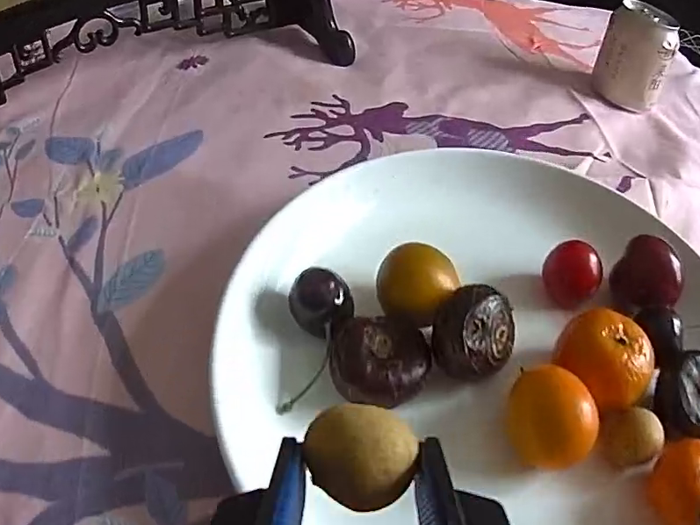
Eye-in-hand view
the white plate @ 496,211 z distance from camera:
28 centimetres
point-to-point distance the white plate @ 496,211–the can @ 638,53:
24 centimetres
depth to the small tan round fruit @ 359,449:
11 centimetres
